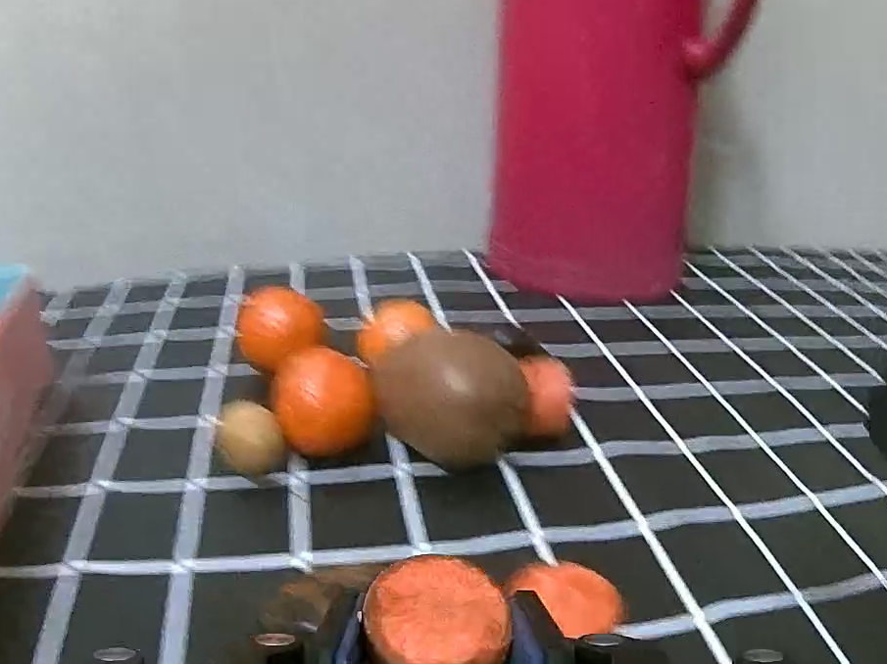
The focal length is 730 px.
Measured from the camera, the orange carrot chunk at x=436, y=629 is 0.132 m away.
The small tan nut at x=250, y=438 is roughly 0.026 m across.
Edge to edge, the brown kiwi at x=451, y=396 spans 0.055 m.
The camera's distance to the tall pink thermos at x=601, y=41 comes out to 0.357 m.
